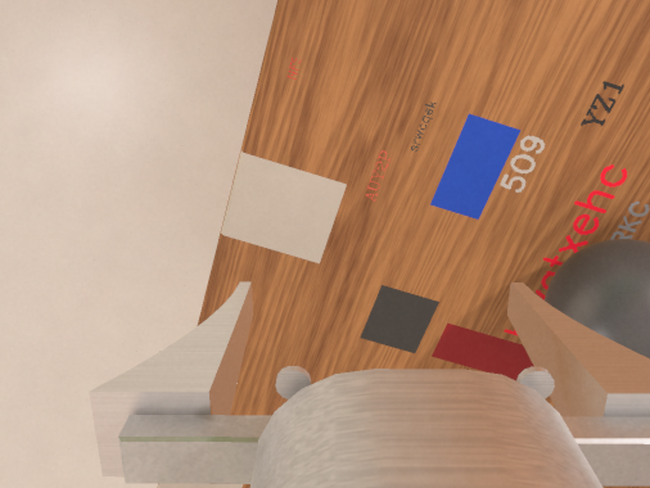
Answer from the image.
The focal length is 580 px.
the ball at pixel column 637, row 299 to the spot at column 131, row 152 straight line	91.6 cm
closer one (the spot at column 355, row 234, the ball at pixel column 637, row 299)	The ball at pixel column 637, row 299
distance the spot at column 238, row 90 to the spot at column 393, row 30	73.6 cm
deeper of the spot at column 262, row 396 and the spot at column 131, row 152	The spot at column 131, row 152
